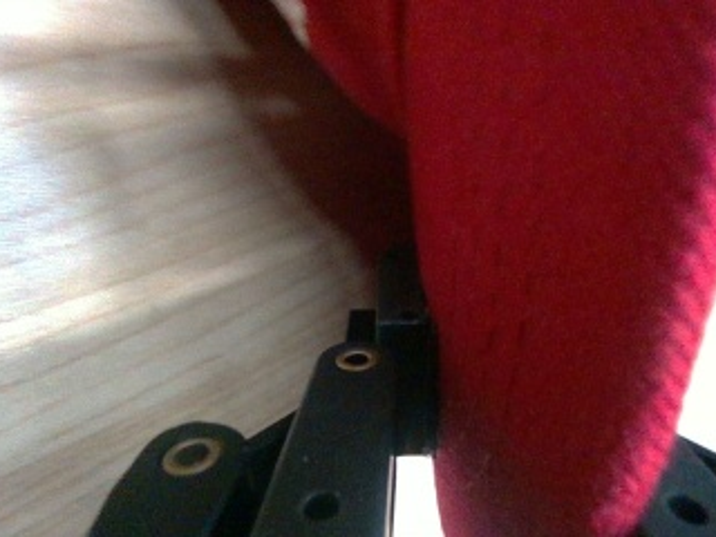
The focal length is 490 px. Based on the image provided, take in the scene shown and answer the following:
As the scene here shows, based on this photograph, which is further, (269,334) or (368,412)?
(269,334)

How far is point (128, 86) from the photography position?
4.19 inches

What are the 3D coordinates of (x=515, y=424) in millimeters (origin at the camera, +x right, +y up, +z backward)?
(21, -21, -63)

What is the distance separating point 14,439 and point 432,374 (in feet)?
0.23

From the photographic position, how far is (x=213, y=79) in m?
0.12

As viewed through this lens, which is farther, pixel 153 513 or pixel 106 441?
pixel 106 441

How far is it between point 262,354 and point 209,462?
0.160 feet

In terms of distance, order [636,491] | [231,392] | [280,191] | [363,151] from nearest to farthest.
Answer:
[636,491], [231,392], [280,191], [363,151]

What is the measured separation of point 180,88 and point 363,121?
0.06 meters

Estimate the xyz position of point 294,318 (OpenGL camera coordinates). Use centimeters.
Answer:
(-1.5, -1.2, -11.6)

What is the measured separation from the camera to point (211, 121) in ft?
0.38

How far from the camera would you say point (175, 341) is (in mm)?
99

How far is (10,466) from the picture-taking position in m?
0.08

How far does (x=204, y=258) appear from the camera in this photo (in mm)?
107

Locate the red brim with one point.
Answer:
(567,278)

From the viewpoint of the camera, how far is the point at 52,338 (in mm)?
87

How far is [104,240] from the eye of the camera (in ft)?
0.31

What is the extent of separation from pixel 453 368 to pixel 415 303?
0.02 metres
